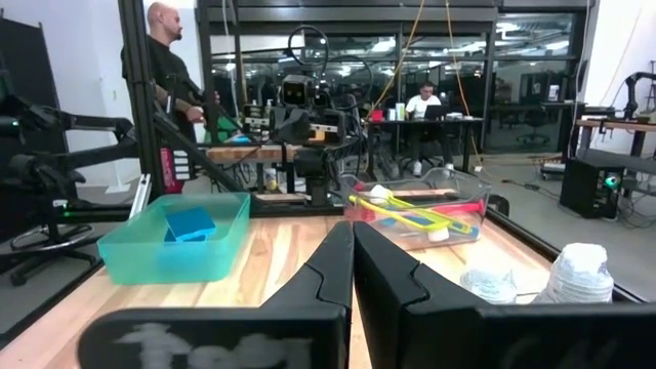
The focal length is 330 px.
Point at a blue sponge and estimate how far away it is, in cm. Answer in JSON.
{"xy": [190, 221], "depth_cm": 56.0}
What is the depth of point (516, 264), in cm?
51.9
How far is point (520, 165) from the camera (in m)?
4.79
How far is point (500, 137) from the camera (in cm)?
488.0
